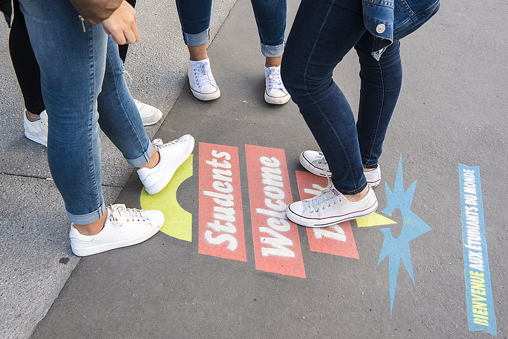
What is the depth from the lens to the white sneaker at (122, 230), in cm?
161.1
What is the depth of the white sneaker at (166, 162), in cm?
191.7
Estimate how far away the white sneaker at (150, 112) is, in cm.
224.2
